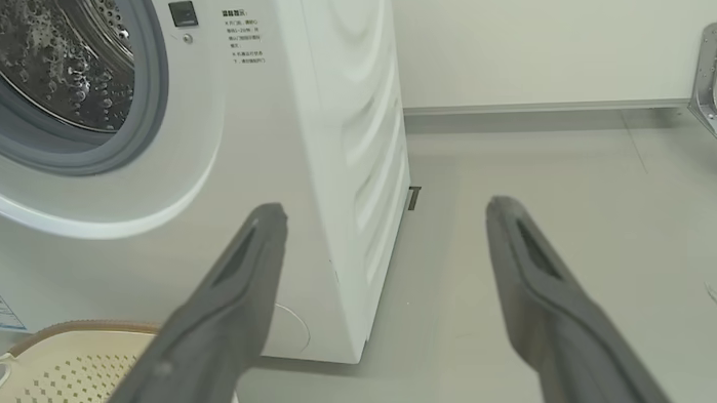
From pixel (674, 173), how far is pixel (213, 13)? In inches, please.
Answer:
The distance is about 34.1 inches.
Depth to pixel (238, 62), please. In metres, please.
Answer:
I'd estimate 0.426 metres.
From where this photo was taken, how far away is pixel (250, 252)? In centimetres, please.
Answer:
The depth is 9.9 centimetres.
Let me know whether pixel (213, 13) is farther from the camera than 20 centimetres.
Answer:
Yes
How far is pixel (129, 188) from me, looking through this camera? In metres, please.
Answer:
That's 0.576 metres.
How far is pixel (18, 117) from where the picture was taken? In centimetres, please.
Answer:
Maybe 58.6 centimetres.
